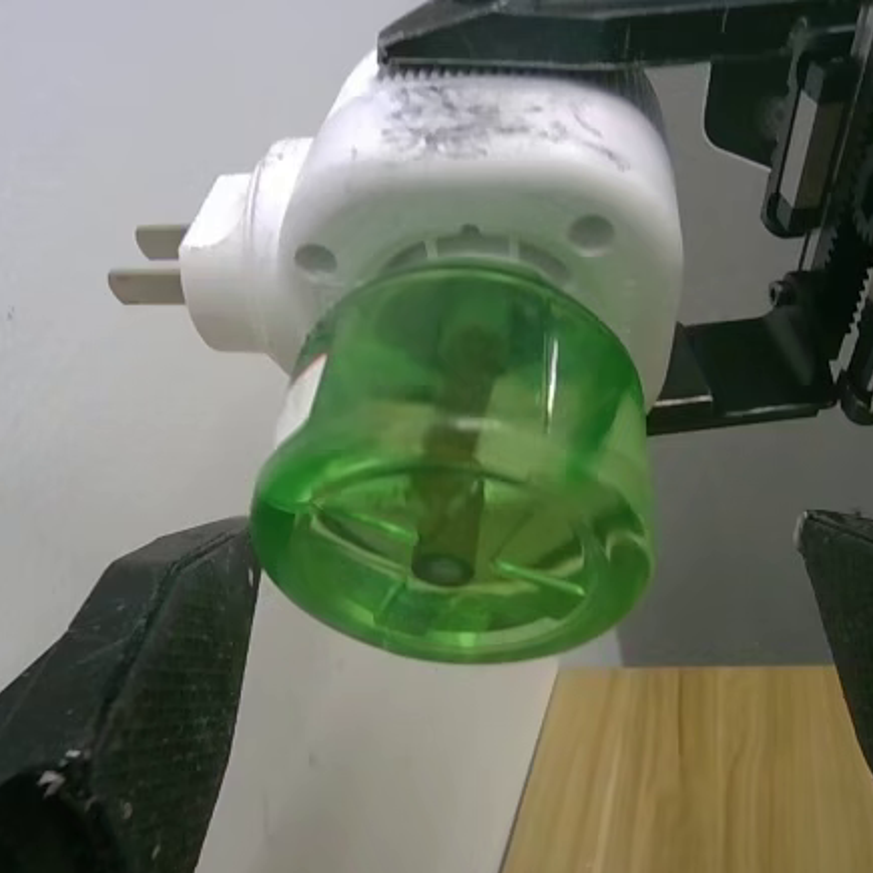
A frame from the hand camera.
Prompt: The round green translucent liquid bottle seen at (450, 510) — how wide is it in reality? Tell me briefly.
Response: roughly 41 mm

